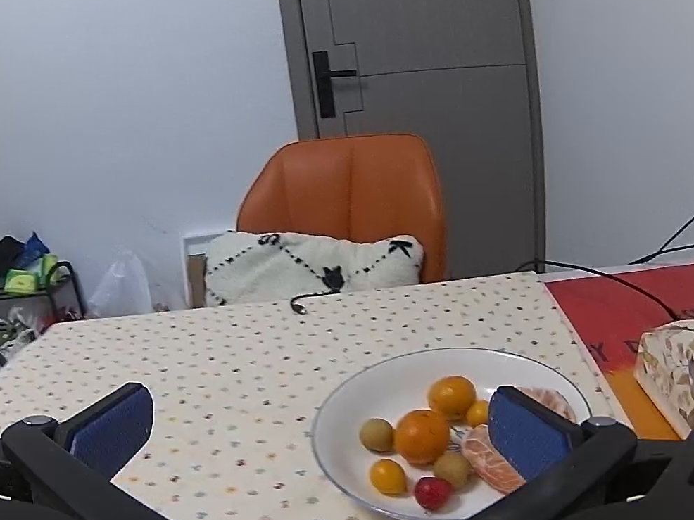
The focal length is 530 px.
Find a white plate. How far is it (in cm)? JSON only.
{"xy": [344, 410], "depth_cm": 41.9}
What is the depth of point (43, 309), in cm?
193.8
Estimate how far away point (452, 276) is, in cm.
202.9
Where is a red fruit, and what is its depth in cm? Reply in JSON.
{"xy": [433, 492], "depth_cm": 32.0}
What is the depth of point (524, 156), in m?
1.851
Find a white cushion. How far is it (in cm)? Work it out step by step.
Pixel: (310, 265)
Opposite edges: (206, 269), (424, 260)
Size in the image = √((424 - 206)² + (269 - 260)²) = 218 px
True size ≈ 46.5 cm
Distance = focal length × true size / size in the image = 530 × 46.5 / 218 = 113.1 cm
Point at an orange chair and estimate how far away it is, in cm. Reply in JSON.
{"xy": [352, 199], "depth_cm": 116.3}
